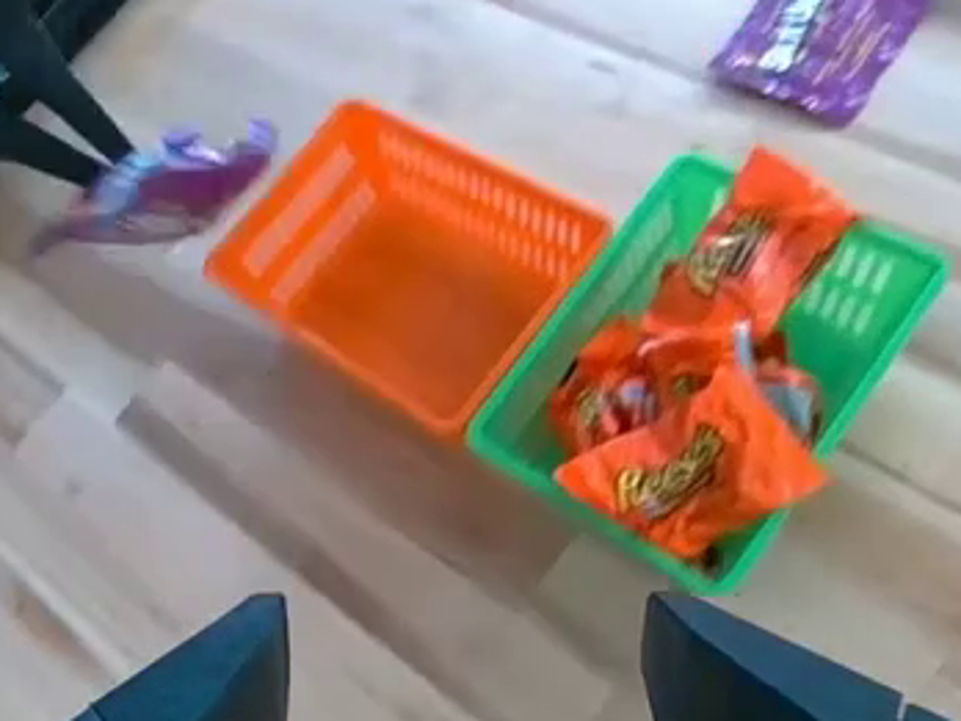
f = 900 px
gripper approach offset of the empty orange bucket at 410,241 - 37 centimeters.
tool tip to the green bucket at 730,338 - 25 centimeters.
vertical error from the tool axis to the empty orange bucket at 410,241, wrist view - Up 1 centimeter.
